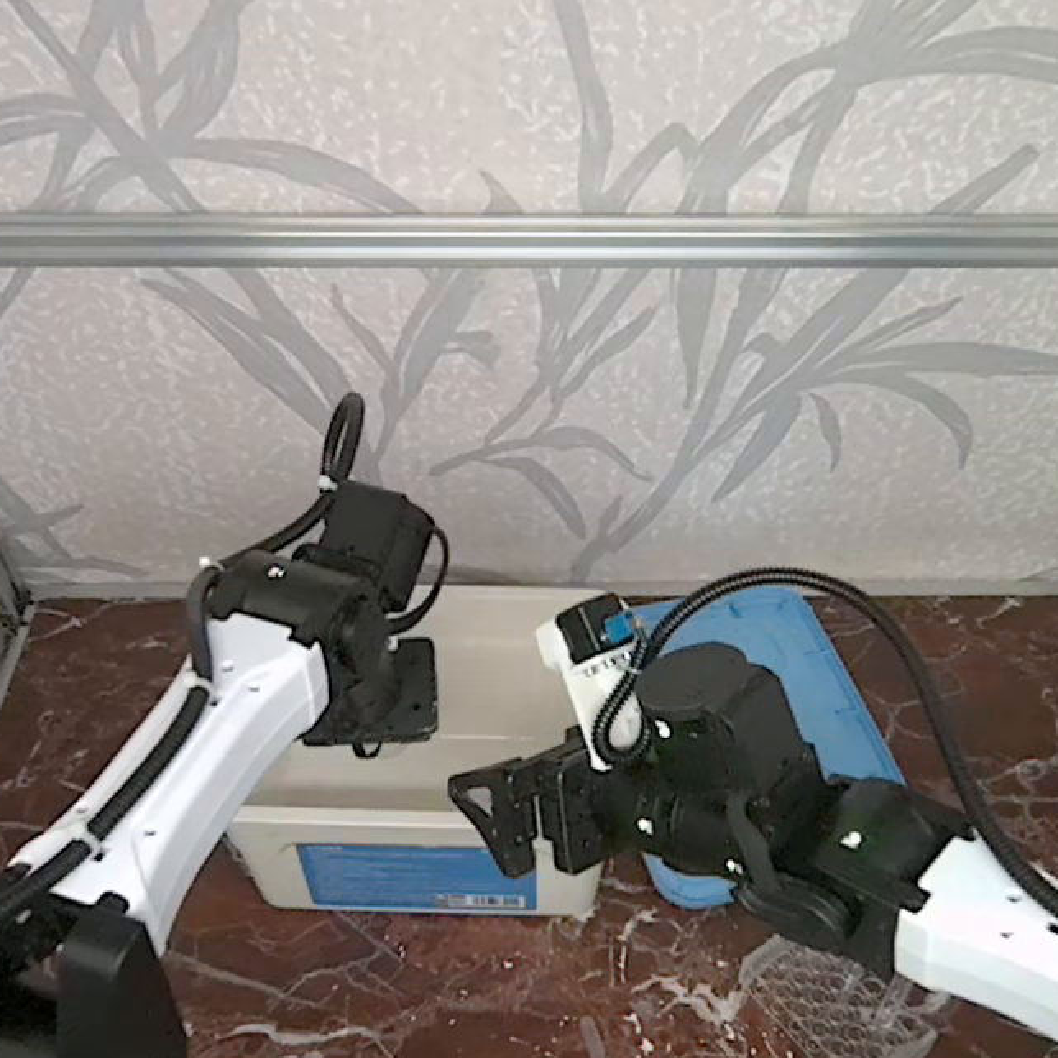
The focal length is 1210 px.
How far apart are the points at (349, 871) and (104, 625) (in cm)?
44.7
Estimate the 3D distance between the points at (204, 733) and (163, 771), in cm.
2.8
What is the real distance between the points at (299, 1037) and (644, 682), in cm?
49.3
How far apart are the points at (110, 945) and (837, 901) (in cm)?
31.4
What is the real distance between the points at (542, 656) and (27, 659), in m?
0.713
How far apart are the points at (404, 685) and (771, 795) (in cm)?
31.3
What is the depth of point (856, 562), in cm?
125.4
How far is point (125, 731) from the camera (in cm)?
113.4
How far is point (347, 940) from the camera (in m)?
0.990
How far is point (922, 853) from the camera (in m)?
0.549
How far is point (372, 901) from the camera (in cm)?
98.0
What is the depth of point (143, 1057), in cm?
51.6
